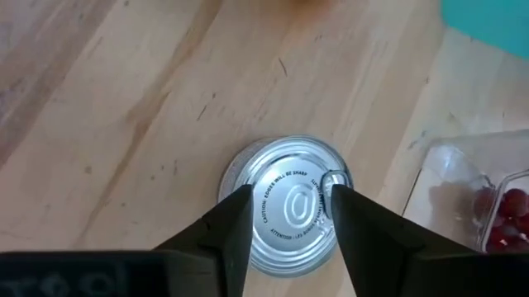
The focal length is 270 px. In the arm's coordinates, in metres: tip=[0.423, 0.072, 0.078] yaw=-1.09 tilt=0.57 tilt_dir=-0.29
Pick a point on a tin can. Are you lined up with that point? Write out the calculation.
Tin can: pixel (293, 167)
Going straight down, the gripper lands at: (258, 187)
Offset right in the image: about 0.020 m
Offset up in the image: about 0.010 m
Image right, in the arm's axes = (cos(yaw), sin(yaw)) = (cos(-1.09), sin(-1.09)) = (0.462, -0.887)
Image up, in the arm's axes = (-sin(yaw), cos(yaw)) = (0.887, 0.462)
Move = offset right * image right + offset up * image up = 0.020 * (0.462, -0.887) + 0.010 * (0.887, 0.462) = (0.018, -0.013) m
New position = tip + move = (0.423, 0.072) + (0.018, -0.013) = (0.441, 0.059) m
Distance to move = sqrt(0.018^2 + (-0.013)^2) = 0.022 m
Lined up (within 0.02 m)? 0.022 >= 0.02, so no
